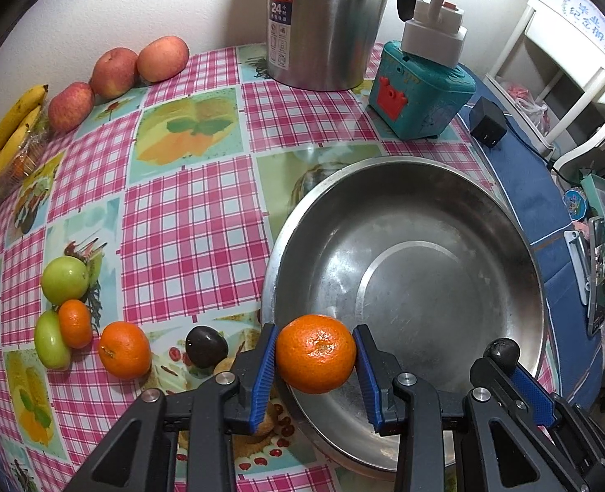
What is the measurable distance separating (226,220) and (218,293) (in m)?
0.055

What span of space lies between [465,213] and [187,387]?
260mm

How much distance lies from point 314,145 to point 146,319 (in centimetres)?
19.9

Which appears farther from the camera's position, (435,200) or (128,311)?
(435,200)

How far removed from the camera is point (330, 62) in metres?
0.220

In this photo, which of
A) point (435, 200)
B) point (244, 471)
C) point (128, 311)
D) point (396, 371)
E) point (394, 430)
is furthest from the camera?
point (435, 200)

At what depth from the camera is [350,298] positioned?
0.557 feet

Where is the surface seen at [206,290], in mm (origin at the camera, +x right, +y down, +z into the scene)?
(-67, 30, 165)

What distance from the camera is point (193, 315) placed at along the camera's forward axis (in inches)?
6.24

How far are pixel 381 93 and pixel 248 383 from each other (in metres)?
0.265

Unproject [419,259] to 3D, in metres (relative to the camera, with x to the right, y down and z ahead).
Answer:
(0.092, 0.010, 0.185)

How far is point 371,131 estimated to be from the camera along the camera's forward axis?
0.232m

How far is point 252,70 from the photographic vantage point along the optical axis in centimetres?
26.5

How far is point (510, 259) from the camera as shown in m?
0.174

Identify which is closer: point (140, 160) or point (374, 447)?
point (374, 447)

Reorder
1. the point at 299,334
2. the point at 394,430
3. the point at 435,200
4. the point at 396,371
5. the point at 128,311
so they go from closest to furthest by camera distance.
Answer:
the point at 394,430 → the point at 396,371 → the point at 299,334 → the point at 128,311 → the point at 435,200

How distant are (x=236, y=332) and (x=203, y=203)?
103mm

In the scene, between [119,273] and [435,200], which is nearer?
[119,273]

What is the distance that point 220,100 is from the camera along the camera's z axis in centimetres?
23.5

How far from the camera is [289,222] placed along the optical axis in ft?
0.500

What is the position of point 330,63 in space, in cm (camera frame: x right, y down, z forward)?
(2.7, -19.7, 22.2)

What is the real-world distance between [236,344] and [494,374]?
15.9cm

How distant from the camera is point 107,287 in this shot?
0.159m
